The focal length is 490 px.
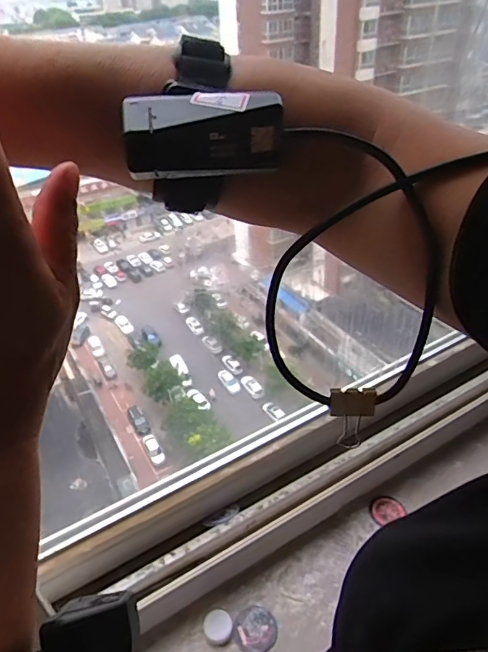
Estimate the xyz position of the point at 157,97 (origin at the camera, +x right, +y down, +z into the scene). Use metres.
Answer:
(-0.037, -0.097, 0.208)

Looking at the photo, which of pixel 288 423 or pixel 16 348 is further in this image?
pixel 288 423

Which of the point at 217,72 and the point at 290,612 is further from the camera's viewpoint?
the point at 290,612

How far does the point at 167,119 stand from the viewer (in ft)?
0.653

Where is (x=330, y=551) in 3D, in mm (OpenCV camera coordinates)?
(102, 264, 570)

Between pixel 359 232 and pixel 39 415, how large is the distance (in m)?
0.185

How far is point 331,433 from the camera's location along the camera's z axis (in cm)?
60.2

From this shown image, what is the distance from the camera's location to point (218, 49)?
23.8cm

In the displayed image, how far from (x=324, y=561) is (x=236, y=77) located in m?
0.517

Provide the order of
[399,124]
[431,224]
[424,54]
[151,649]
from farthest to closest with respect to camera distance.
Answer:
[151,649] → [424,54] → [399,124] → [431,224]

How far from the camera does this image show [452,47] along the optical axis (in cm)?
35.3

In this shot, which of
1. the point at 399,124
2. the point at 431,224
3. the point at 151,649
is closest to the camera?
the point at 431,224

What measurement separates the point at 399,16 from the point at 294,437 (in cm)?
43.7

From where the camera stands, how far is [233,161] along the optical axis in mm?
213

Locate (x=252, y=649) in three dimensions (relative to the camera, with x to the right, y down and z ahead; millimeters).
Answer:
(9, 329, 495)

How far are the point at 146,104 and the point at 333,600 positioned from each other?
526mm

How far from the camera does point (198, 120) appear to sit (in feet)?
0.654

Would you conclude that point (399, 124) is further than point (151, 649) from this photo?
No

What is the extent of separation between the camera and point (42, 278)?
19.0cm

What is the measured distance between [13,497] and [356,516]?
512mm

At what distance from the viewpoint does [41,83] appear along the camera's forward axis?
0.732 ft

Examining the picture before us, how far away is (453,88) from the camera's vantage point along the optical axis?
1.332ft

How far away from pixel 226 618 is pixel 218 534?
0.082 m
